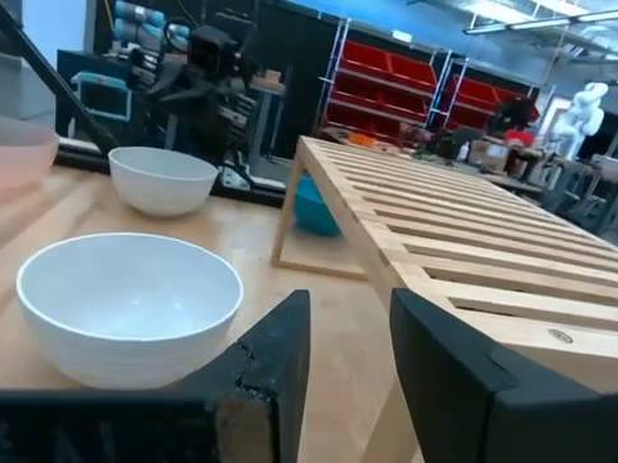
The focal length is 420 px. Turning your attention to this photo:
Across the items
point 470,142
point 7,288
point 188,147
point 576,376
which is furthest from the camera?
point 470,142

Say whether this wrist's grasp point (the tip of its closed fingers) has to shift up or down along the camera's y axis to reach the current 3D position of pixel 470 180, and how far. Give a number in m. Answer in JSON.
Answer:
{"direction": "up", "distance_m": 0.078}

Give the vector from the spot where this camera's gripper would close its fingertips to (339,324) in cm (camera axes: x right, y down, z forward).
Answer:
(2.2, 8.1, 33.7)

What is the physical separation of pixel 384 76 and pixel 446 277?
4.54 m

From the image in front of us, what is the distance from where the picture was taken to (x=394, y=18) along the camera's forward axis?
458.7cm

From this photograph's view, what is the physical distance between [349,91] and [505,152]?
67.61 inches

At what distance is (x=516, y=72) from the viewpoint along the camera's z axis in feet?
15.73

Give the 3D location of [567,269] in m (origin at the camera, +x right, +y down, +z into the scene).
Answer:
(0.148, 0.022, 0.237)

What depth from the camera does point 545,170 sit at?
3369 millimetres

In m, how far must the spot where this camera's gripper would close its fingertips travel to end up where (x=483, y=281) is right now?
0.12

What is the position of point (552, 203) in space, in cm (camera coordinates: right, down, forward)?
(199.5, -22.7, 339.0)

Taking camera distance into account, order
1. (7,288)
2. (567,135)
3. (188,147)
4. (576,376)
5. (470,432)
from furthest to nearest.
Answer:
(567,135)
(188,147)
(7,288)
(576,376)
(470,432)

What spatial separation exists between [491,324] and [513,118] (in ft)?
15.83

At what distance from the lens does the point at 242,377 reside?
6.1cm

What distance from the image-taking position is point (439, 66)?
4.55 metres

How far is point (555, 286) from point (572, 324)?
32 millimetres

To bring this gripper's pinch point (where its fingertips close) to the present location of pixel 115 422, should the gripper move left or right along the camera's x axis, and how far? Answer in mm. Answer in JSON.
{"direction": "left", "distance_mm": 27}

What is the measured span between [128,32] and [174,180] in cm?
248.8

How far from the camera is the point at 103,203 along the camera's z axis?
58.8 cm

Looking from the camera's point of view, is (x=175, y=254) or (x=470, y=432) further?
(x=175, y=254)

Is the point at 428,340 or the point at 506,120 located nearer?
the point at 428,340

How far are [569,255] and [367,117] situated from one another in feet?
14.34

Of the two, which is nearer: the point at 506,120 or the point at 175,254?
the point at 175,254

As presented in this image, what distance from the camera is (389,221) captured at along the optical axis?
24.7 centimetres

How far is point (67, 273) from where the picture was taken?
12.41 inches

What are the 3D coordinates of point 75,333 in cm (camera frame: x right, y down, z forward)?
(-12.9, 5.6, 22.7)

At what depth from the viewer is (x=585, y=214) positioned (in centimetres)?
387.4
